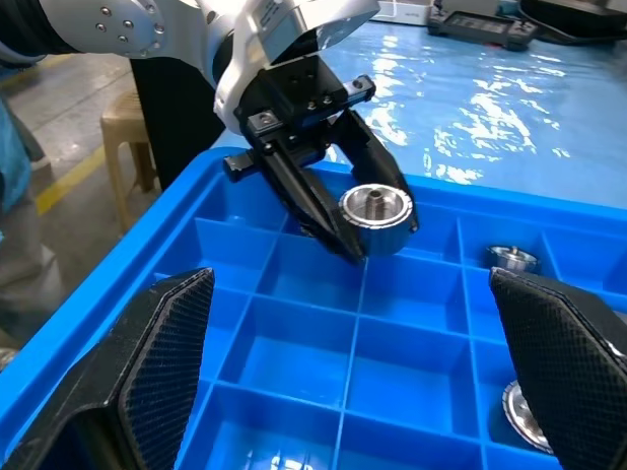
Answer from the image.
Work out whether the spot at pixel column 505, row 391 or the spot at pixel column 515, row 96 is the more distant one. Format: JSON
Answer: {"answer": "spot at pixel column 515, row 96"}
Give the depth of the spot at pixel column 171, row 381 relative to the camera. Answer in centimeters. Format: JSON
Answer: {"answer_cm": 7.3}
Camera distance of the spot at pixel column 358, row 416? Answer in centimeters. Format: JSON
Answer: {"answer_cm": 15.2}
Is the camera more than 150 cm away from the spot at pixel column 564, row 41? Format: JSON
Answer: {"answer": false}
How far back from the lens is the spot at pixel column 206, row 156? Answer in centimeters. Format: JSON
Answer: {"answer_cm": 25.6}
